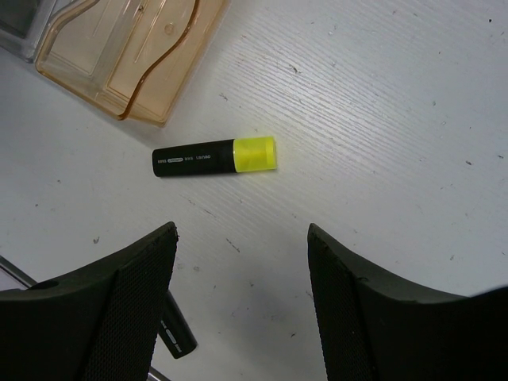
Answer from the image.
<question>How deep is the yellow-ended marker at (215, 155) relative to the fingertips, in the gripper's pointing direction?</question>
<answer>0.10m</answer>
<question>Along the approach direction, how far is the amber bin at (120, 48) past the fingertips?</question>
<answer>0.19m</answer>
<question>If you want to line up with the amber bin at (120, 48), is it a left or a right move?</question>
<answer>Left</answer>
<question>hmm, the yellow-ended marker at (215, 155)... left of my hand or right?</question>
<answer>Left</answer>
